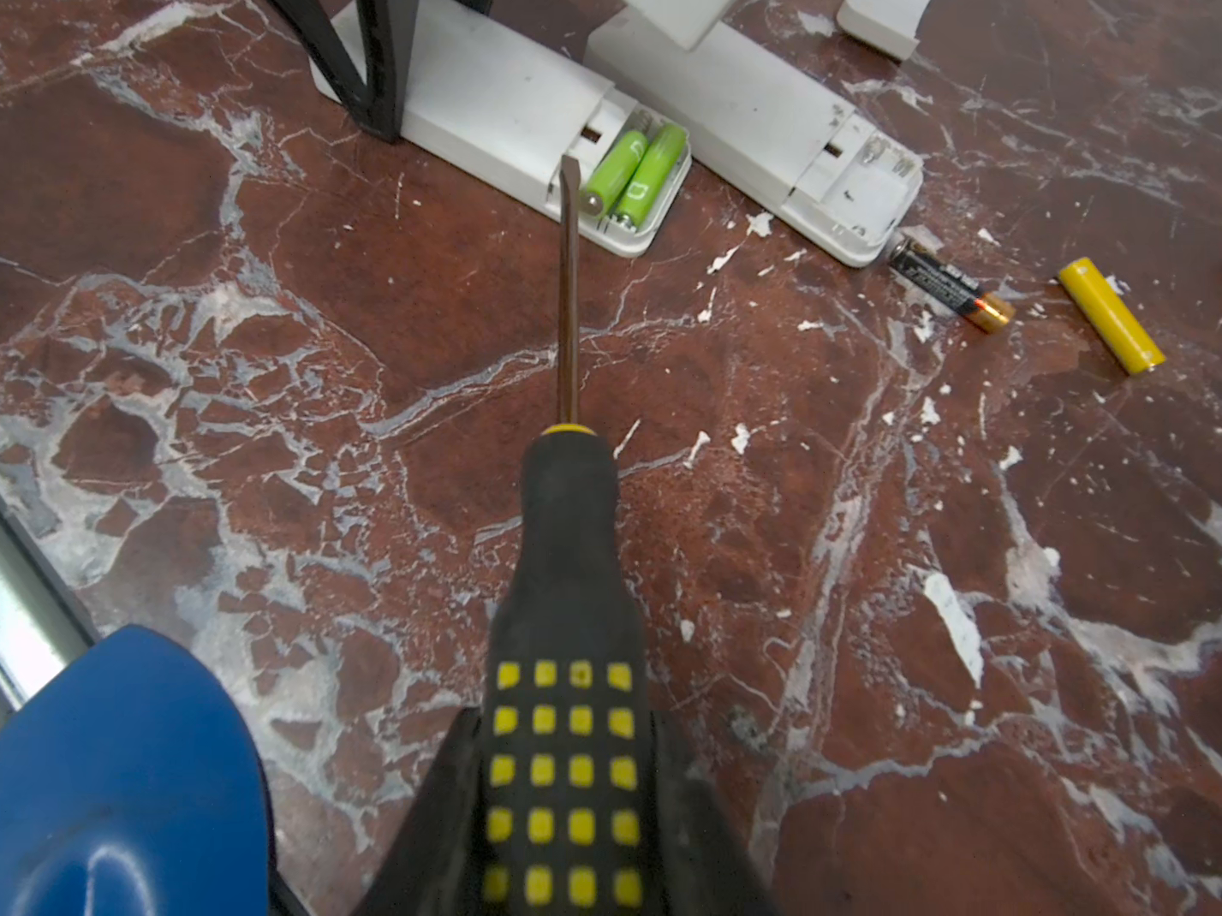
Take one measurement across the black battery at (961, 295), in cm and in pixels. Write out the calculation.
Real size ~ 4.5 cm
Edges: (893, 246), (1004, 326)
Size in pixels = sqrt((1004 - 893)**2 + (326 - 246)**2) = 137 px
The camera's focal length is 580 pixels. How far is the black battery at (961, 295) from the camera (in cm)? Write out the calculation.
Depth = focal length * real size / size in pixels = 580 * 4.5 / 137 = 19.1 cm
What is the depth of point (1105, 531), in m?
0.181
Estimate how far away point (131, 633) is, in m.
0.130
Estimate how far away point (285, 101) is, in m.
0.201
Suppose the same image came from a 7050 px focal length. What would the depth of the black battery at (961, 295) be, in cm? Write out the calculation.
Depth = focal length * real size / size in pixels = 7050 * 4.5 / 137 = 231.6 cm
